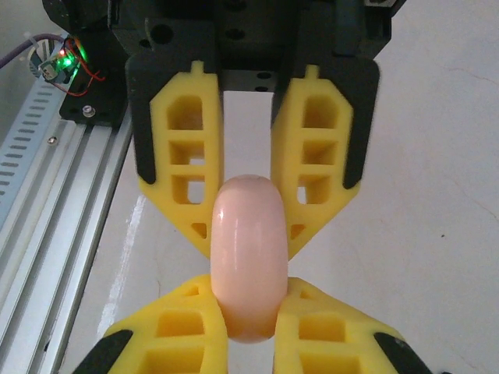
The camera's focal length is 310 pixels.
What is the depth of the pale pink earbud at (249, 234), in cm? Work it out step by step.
Actual size ≈ 4.3 cm
Opposite edges: (249, 175), (249, 342)
Size in the image = 342 - 175 = 167 px
Depth = focal length × actual size / size in the image = 310 × 4.3 / 167 = 8.0 cm
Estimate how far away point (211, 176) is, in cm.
9.5
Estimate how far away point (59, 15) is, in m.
0.29
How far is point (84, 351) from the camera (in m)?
0.25
